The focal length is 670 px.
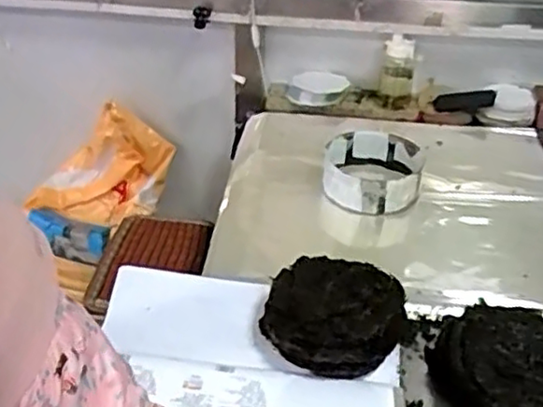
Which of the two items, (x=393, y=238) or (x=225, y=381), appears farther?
(x=393, y=238)

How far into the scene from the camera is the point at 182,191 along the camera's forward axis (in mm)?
2047

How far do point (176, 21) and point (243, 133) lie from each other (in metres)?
0.36

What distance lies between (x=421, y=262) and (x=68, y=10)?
1.21 metres

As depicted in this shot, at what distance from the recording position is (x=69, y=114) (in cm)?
194.6

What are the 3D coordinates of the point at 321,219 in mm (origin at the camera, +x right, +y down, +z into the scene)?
(106, 35, 1429)

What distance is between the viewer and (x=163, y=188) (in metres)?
1.99

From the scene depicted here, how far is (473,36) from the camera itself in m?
1.67

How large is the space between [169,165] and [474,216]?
981mm

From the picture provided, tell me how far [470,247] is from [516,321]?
290 mm

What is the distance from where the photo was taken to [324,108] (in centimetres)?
172.3

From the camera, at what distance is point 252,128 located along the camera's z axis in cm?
188.4

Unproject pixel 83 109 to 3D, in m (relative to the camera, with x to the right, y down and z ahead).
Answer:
(-0.552, -0.276, 1.942)

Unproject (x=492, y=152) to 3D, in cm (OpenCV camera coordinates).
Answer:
(54.5, -12.6, 166.1)

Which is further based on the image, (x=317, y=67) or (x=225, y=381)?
(x=317, y=67)

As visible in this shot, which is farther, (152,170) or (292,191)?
(152,170)

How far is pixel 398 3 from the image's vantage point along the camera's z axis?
1.66 meters

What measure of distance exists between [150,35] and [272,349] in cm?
112.1

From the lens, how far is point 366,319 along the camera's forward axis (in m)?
1.00

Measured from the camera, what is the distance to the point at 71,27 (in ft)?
6.14

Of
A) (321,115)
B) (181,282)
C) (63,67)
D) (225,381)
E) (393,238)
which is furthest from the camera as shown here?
(63,67)

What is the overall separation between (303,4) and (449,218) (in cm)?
65.9

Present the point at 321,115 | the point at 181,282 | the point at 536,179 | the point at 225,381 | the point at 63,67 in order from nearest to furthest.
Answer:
the point at 225,381, the point at 181,282, the point at 536,179, the point at 321,115, the point at 63,67
